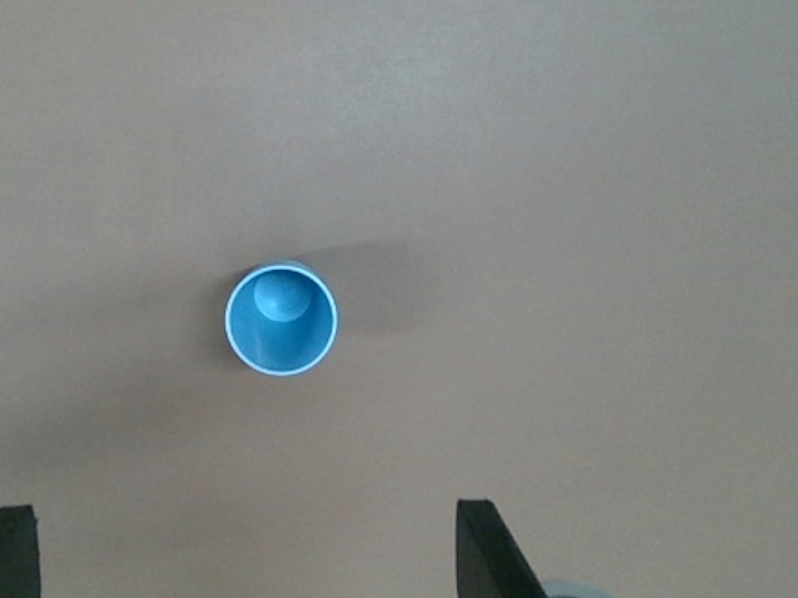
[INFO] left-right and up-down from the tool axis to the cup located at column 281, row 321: 0.004 m right, 0.044 m down
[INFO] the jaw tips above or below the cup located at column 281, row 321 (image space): below
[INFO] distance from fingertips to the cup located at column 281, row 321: 0.425 m
